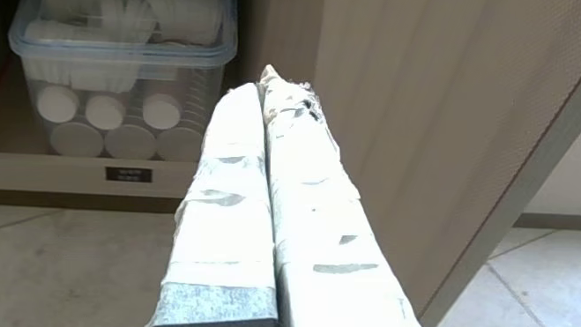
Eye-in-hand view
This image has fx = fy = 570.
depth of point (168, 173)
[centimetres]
83.3 centimetres

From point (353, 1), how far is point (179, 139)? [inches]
18.1 inches

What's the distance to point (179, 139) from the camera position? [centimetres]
83.4 centimetres

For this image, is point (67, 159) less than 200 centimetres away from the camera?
Yes

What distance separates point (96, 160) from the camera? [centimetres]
80.7 centimetres

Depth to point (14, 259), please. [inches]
31.6 inches

